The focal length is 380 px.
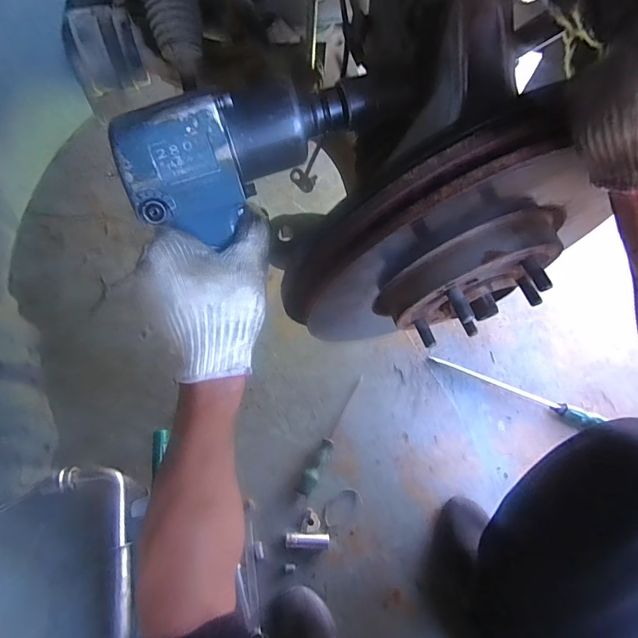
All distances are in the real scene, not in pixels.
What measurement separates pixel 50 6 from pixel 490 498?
36.54 inches

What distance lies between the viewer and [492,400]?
79.2cm

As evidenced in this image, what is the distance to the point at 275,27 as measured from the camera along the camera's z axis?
0.488 m

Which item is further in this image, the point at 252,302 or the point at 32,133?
the point at 32,133

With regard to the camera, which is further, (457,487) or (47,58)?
(457,487)

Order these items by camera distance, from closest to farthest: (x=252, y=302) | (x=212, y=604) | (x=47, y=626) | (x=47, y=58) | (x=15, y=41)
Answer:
(x=252, y=302) → (x=212, y=604) → (x=15, y=41) → (x=47, y=58) → (x=47, y=626)

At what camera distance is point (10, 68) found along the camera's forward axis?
0.361 metres

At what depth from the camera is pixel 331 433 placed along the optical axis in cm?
76.1

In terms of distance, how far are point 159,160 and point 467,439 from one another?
73.8cm

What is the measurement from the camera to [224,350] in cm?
27.4

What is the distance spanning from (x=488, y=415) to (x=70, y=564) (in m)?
0.848

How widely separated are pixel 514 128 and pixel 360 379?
0.623 meters

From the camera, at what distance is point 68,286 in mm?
831

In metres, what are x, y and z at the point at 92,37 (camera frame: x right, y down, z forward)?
(-0.255, -0.315, 0.430)

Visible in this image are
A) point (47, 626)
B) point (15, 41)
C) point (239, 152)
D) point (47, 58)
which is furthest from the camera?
point (47, 626)

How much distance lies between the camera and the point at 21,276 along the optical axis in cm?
83.9

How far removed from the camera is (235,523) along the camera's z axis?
1.133 feet

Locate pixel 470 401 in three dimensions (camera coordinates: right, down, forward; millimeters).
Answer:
(311, 170, 788)

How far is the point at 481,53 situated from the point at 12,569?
40.75 inches

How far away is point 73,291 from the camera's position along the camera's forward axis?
0.828 m

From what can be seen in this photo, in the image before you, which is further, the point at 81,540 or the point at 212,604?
the point at 81,540

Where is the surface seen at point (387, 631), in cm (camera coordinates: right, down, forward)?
(11.7, 53.2, 65.4)

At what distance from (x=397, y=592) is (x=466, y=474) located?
0.241 m
